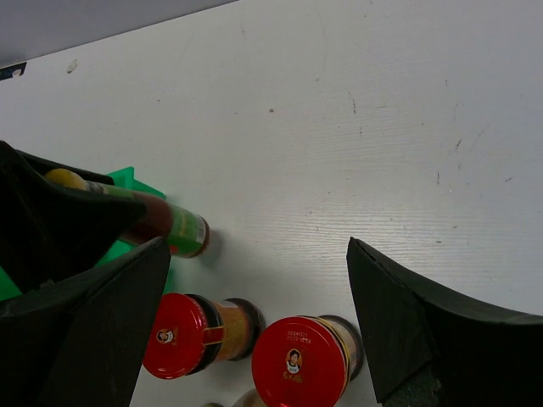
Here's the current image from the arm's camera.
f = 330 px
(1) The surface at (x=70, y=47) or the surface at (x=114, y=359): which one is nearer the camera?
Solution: Looks like the surface at (x=114, y=359).
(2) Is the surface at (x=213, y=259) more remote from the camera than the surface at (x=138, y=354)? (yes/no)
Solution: yes
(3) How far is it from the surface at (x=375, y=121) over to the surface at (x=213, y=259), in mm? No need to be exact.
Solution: 262 mm
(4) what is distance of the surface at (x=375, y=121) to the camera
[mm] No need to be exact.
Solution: Roughly 396 mm from the viewpoint.
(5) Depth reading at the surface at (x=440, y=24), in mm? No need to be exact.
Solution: It's about 401 mm away.
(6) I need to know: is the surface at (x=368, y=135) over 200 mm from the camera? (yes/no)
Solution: yes
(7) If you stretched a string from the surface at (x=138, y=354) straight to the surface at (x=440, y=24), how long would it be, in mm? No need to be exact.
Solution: Looks like 471 mm.
